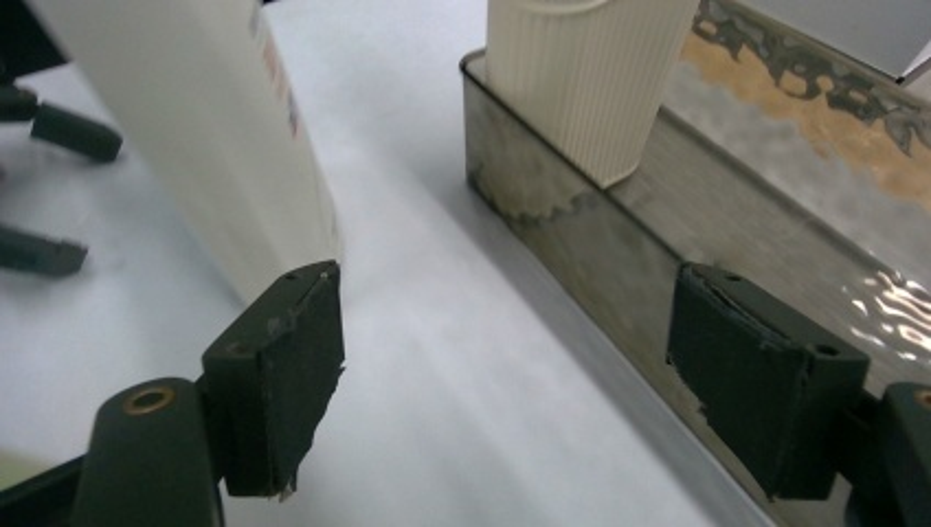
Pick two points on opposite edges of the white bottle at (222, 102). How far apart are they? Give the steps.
Actual size ≈ 5.5 cm
Edge pixels: (146, 157), (280, 61)
Size in the image = √((280 - 146)² + (157 - 61)²) = 165 px
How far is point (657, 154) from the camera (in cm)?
29.2
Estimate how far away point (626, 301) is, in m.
0.19
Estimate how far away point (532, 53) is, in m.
0.18
